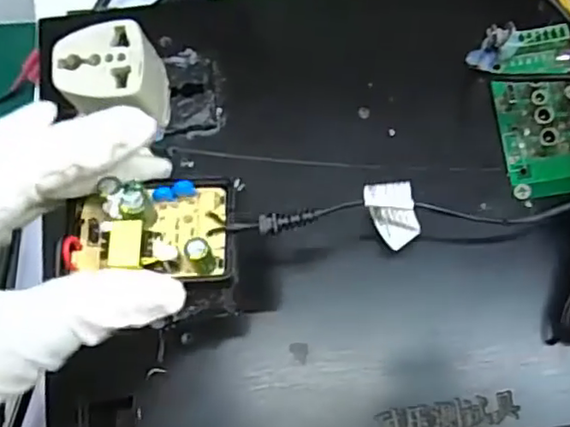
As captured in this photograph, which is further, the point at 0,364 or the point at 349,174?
the point at 349,174

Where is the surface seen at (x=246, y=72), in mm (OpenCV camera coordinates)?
(-17, -70, 322)

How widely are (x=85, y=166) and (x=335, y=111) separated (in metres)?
0.15

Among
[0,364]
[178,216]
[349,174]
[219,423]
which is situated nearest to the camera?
[0,364]

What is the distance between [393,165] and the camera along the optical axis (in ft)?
0.94

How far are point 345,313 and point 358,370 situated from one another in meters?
0.03

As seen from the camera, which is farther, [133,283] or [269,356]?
[269,356]

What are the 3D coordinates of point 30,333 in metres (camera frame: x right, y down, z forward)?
(-0.078, 0.038, 0.200)

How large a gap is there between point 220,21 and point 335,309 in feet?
0.55

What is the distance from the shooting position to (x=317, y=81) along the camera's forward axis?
0.32m

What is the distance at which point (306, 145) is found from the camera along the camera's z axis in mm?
301

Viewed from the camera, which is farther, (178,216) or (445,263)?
(445,263)

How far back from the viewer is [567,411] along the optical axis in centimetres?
23.0

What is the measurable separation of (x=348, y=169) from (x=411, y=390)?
0.354 ft

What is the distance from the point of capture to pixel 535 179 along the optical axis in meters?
0.26

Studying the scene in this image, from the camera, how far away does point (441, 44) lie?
1.025 ft

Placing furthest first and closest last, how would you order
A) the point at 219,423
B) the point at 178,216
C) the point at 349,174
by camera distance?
1. the point at 349,174
2. the point at 219,423
3. the point at 178,216

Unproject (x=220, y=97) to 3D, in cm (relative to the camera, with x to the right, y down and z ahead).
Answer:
(-2.8, -5.3, 30.1)

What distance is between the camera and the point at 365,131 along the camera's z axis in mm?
299

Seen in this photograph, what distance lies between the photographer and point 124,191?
0.22m

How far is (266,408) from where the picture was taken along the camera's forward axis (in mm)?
255

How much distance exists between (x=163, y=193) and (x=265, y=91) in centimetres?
11.2

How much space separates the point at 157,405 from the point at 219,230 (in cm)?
8.8
